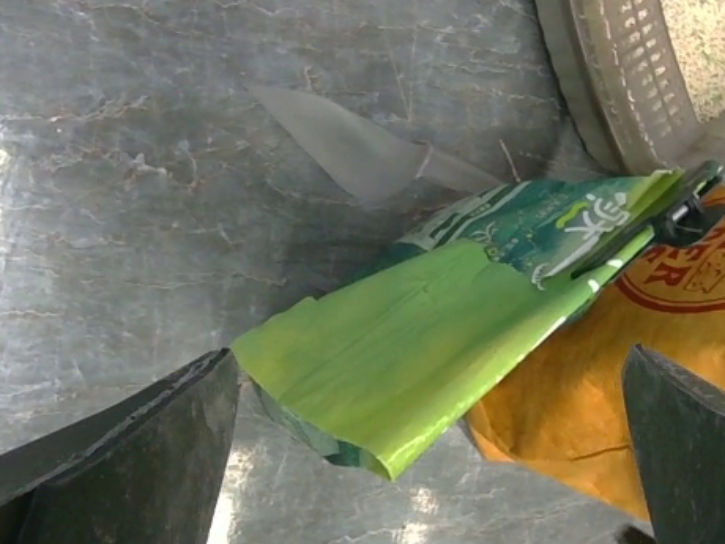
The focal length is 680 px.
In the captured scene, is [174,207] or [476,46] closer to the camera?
[174,207]

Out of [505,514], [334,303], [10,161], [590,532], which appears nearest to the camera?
[334,303]

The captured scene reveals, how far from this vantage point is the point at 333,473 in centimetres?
47.8

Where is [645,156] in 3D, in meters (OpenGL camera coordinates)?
(0.197, 0.080, -0.454)

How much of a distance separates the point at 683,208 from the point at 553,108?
0.747 ft

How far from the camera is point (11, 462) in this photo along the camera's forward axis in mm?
90

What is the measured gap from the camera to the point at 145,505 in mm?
103

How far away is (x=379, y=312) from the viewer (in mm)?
309

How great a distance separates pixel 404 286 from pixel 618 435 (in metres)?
0.211

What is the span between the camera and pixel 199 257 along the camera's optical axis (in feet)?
1.371

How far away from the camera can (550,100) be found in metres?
0.501

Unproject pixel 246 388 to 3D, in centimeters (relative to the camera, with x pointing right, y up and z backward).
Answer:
(-7.2, -7.4, -44.1)

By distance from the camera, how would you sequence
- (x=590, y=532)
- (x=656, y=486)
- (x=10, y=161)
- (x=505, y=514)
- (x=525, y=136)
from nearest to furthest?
(x=656, y=486) → (x=10, y=161) → (x=525, y=136) → (x=505, y=514) → (x=590, y=532)

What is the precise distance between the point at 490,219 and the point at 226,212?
159mm

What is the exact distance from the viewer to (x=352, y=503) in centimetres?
48.7

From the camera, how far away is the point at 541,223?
34.8 cm

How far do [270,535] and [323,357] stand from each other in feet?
0.747

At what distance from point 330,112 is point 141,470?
0.357 m

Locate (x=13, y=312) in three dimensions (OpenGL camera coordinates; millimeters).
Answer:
(-185, -22, -384)

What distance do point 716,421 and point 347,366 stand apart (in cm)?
20.3

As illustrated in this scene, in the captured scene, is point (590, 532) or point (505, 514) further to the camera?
point (590, 532)

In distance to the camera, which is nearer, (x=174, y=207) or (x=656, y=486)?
(x=656, y=486)

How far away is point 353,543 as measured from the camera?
49.3cm
